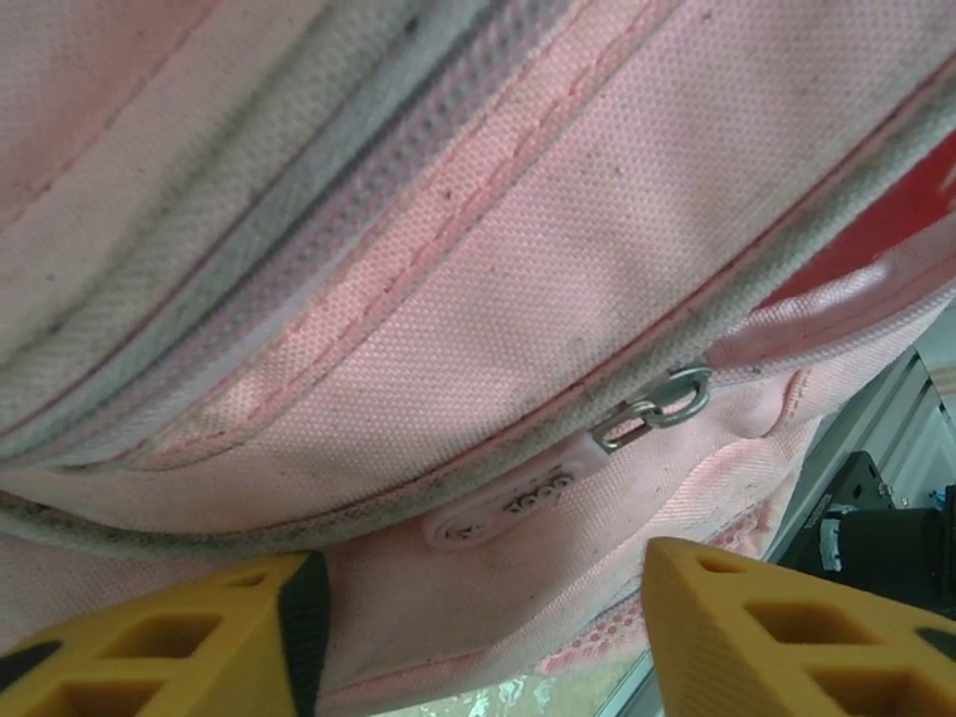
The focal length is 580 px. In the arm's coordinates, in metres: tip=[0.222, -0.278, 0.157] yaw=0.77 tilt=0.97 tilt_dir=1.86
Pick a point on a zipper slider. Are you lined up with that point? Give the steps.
Zipper slider: at (681, 396)
Going straight down, the gripper lands at: (476, 567)
Error right in the picture ≈ 0.014 m
Error up in the picture ≈ 0.023 m
Picture right, in the arm's axes = (cos(yaw), sin(yaw)) = (cos(0.77), sin(0.77)) = (0.718, 0.696)
Picture up, in the arm's axes = (-sin(yaw), cos(yaw)) = (-0.696, 0.718)
Move = error right · picture right + error up · picture up = 0.014 · (0.718, 0.696) + 0.023 · (-0.696, 0.718) = (-0.006, 0.026) m
New position = tip + move = (0.222, -0.278) + (-0.006, 0.026) = (0.216, -0.252) m
Length of the move = √((-0.006)² + 0.026²) = 0.027 m
Lined up (within 0.02 m)? 0.027 ≥ 0.02, so no
